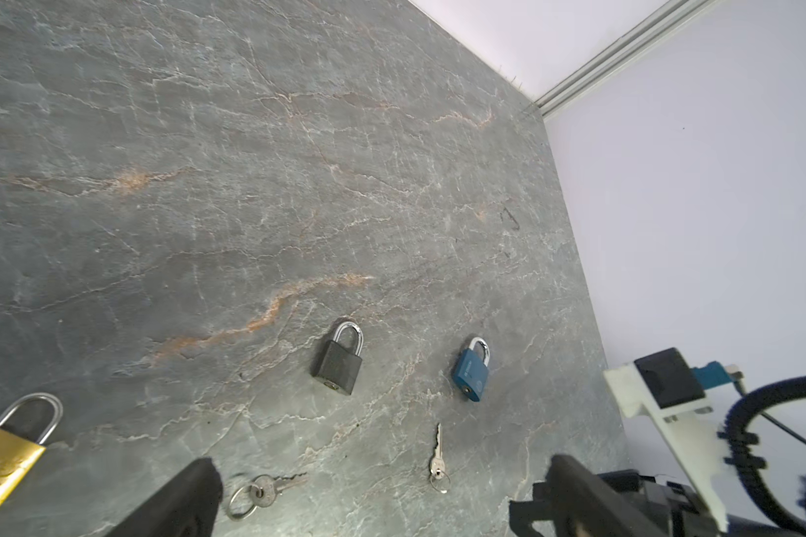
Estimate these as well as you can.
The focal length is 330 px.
To get to the small black padlock at column 338, row 369, must the blue padlock at column 469, row 375 move right or left in the picture? Answer: Left
The blue padlock at column 469, row 375 is the goal; which way does the key at column 266, row 487 move relative to the camera: farther or closer? Answer: Farther
which direction does the key at column 266, row 487 need to be dragged to reach the blue padlock at column 469, row 375, right or left? Answer: Right
If the gripper moves 30 cm forward, will its fingertips undershoot the small black padlock at column 338, row 369? (Y/N) Answer: N
To bring the key at column 266, row 487 over to the small black padlock at column 338, row 369, does the robot need to move it down or up in the image? Answer: Up
Picture-wise, is the key at column 266, row 487 up or down from the blue padlock at column 469, row 375? Answer: Down
